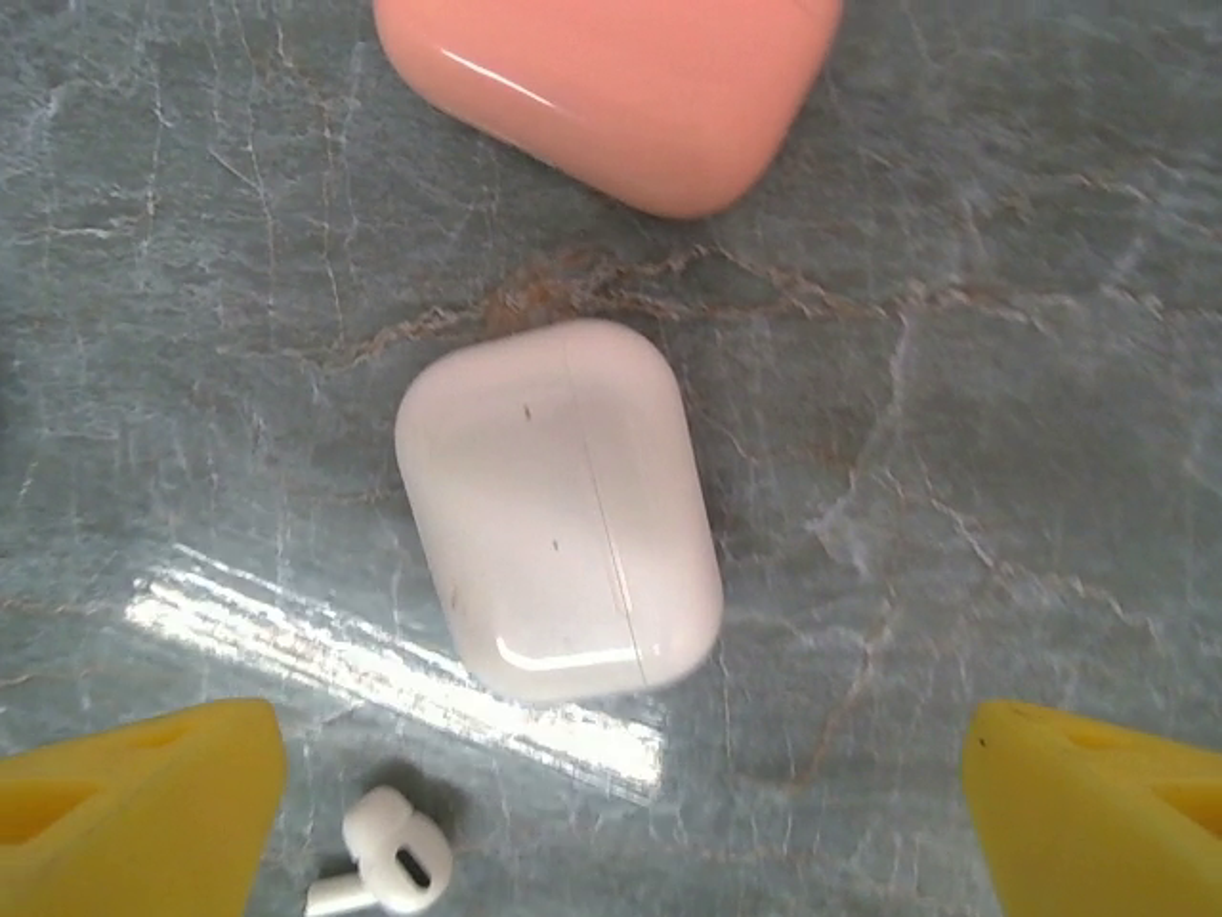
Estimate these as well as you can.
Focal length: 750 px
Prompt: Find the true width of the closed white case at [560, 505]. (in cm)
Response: 4.4 cm

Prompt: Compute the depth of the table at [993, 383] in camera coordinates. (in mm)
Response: 124 mm

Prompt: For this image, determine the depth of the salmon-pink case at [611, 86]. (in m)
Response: 0.097 m

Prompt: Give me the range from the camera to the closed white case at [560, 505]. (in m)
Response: 0.109 m

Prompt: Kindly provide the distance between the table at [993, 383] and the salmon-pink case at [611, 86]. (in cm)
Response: 7.8 cm

